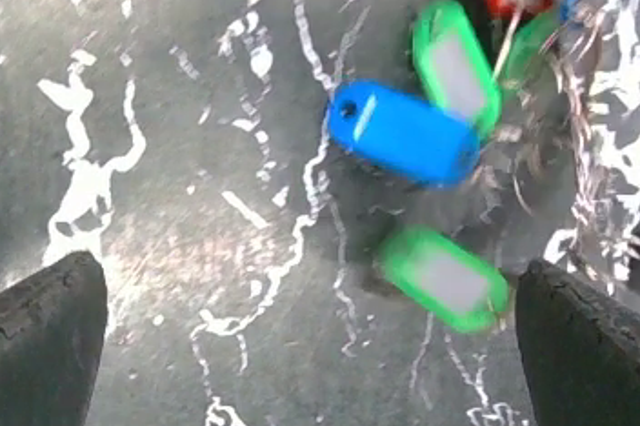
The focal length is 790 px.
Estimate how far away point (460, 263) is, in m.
0.254
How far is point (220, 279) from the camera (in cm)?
23.9
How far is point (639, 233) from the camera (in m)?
0.178
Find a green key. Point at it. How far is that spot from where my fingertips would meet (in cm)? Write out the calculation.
Where the fingertips would meet: at (307, 267), depth ≈ 14.9 cm
Green key: at (440, 279), depth ≈ 25.2 cm
Forward = object depth − fingertip depth = 25.2 − 14.9 = 10.3 cm
Right of the fingertips ≈ 4.1 cm
Down from the fingertips ≈ 1.6 cm
Total distance = √(forward² + right² + down²) = √(10.3² + 4.1² + 1.6²) = 11.2 cm
